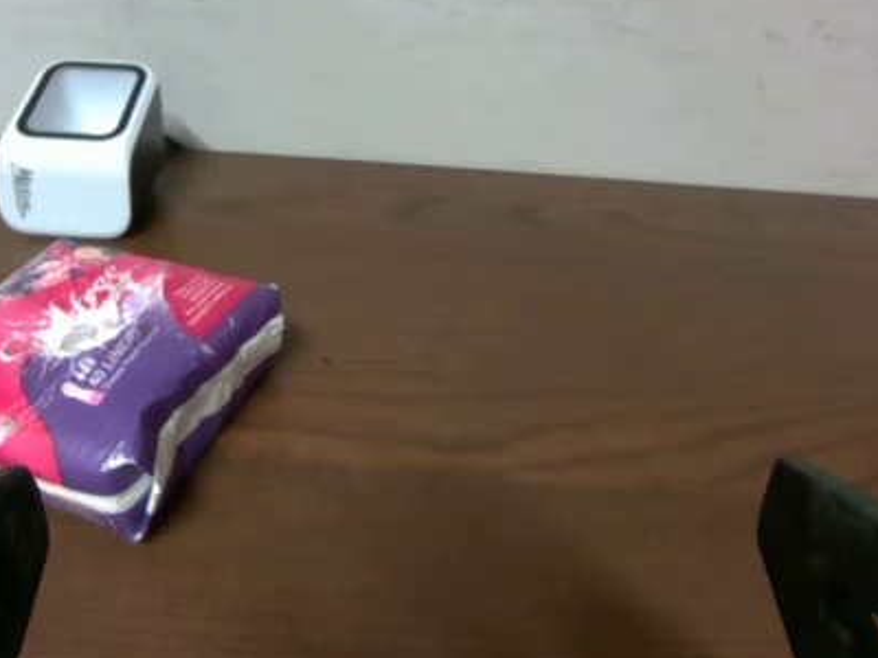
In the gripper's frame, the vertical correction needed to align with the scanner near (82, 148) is 0.04 m down.
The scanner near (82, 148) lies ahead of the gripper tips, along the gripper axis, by 0.36 m.
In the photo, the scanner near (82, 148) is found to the left of the gripper.
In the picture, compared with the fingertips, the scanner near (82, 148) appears higher.
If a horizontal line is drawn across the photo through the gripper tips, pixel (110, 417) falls above it.
